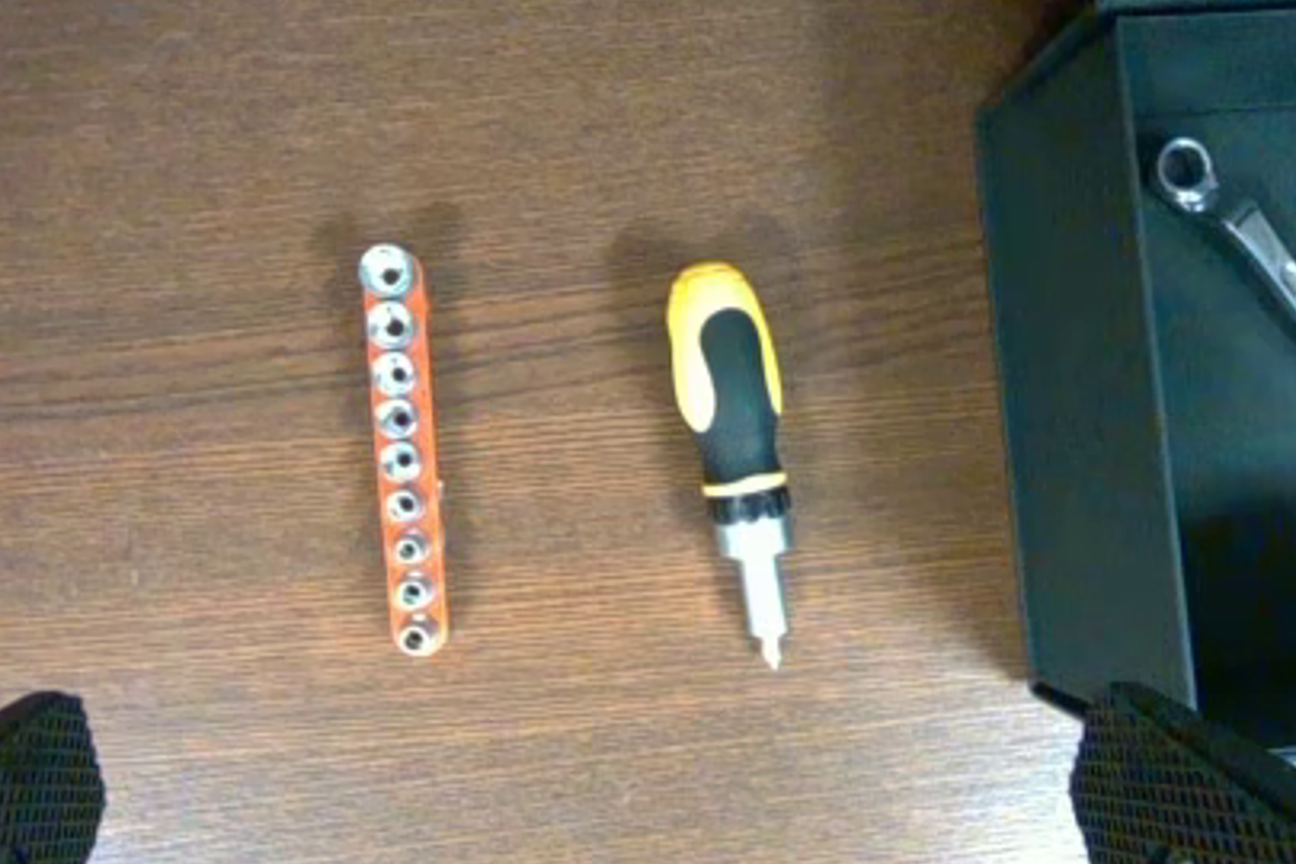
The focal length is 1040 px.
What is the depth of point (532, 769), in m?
0.31
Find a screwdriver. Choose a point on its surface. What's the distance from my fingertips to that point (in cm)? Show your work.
Where the fingertips would meet: pixel (584, 746), depth ≈ 9.5 cm
Screwdriver: pixel (724, 356), depth ≈ 29.2 cm
Ahead = object depth − fingertip depth = 29.2 − 9.5 = 19.7 cm
Right of the fingertips ≈ 3.7 cm
Down from the fingertips ≈ -4.0 cm
Straight-line distance = √(ahead² + right² + down²) = √(19.7² + 3.7² + (-4.0)²) = 20.4 cm
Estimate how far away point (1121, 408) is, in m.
0.26
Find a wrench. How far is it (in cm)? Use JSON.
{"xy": [1185, 177], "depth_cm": 32.6}
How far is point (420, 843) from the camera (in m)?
0.31
